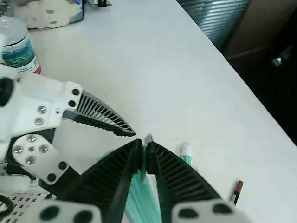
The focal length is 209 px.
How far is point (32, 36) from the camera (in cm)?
47.4
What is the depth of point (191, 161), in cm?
41.5
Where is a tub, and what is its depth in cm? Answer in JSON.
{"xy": [48, 11], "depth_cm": 44.7}
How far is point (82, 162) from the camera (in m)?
0.37
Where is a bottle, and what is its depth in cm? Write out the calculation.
Location: (16, 46)
Endpoints: (20, 19), (20, 72)
Size in the image = 72 - 19 = 53 px
Real size ~ 8.3 cm
Distance = focal length * real size / size in the image = 209 * 8.3 / 53 = 32.7 cm
